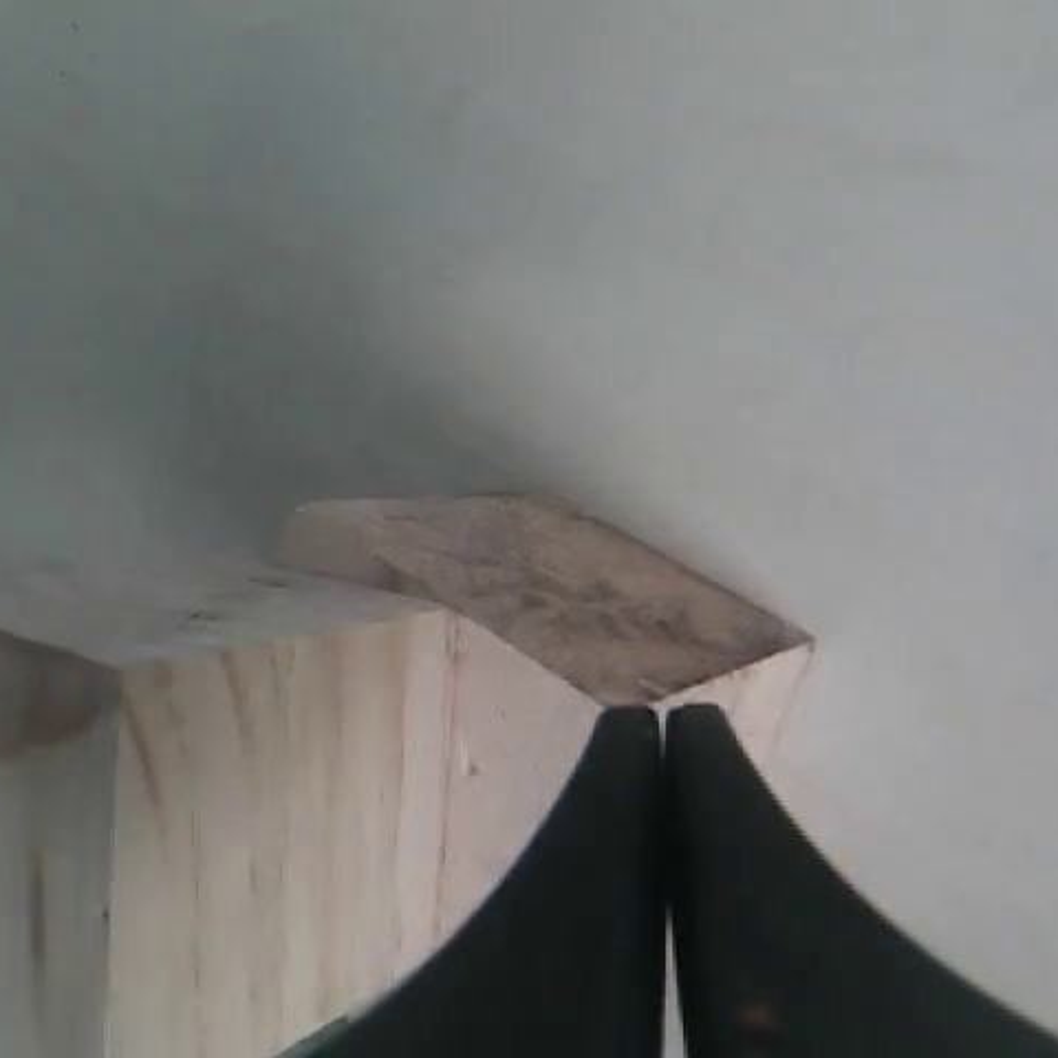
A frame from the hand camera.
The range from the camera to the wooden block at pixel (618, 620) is 21 cm.
